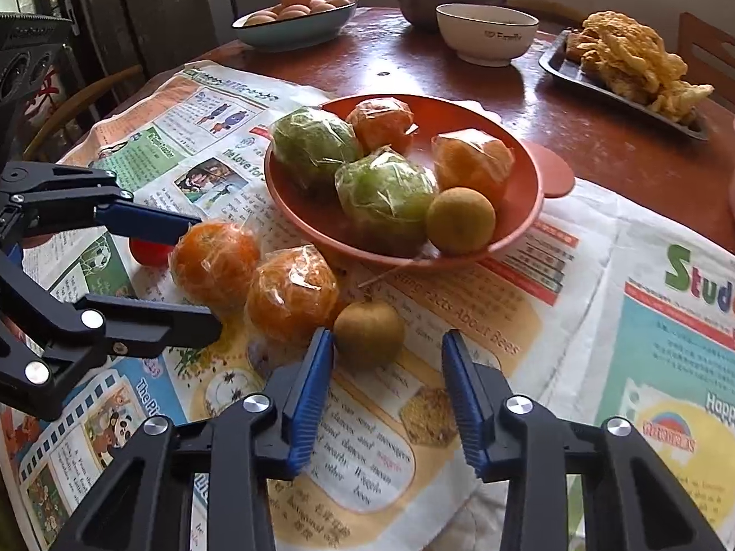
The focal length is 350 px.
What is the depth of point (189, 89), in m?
0.339
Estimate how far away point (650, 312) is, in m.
0.134
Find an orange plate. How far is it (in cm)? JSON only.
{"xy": [521, 215], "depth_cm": 15.2}
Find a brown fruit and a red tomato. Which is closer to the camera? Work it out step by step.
Brown fruit: pixel (370, 333), depth ~ 11.7 cm
Red tomato: pixel (149, 252), depth ~ 15.7 cm
Depths: 11.7 < 15.7
Closer: brown fruit
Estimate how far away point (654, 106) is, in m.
0.245
